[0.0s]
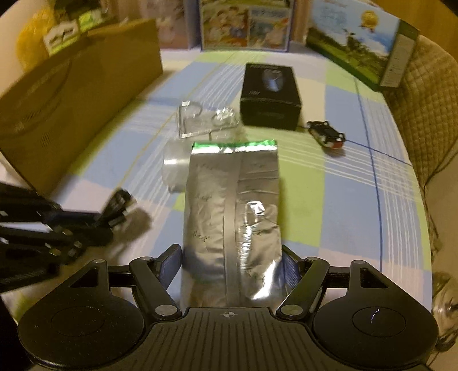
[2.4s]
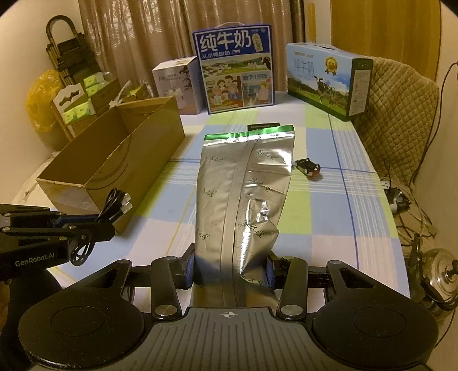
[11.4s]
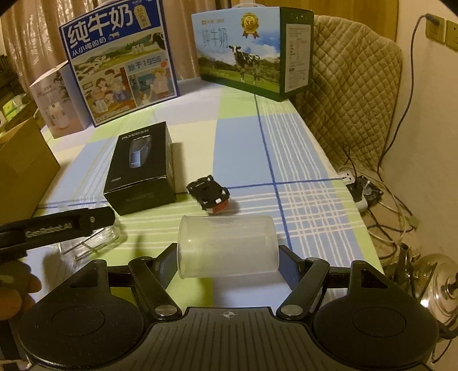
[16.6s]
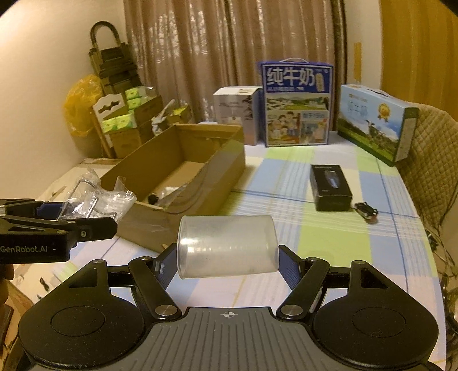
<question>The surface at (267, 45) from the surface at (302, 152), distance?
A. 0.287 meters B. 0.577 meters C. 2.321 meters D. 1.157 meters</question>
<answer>D. 1.157 meters</answer>
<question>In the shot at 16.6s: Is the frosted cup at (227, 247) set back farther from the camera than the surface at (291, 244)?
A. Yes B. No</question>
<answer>B. No</answer>
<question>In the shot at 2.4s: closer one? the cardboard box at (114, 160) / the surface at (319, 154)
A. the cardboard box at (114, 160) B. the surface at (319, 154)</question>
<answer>A. the cardboard box at (114, 160)</answer>
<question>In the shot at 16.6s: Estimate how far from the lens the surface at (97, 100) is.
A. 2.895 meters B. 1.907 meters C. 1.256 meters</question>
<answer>C. 1.256 meters</answer>
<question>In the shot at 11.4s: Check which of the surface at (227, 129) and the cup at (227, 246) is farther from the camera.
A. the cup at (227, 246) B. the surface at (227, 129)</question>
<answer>B. the surface at (227, 129)</answer>
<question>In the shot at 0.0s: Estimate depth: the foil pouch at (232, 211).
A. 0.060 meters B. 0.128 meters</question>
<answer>B. 0.128 meters</answer>
